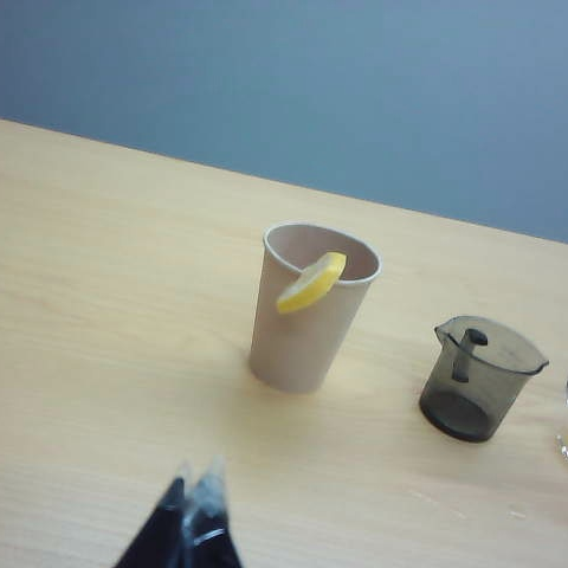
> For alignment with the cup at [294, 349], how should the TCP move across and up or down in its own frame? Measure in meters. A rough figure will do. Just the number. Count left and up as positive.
[-0.04, -0.11]
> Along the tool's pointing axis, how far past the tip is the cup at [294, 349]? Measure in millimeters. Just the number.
203
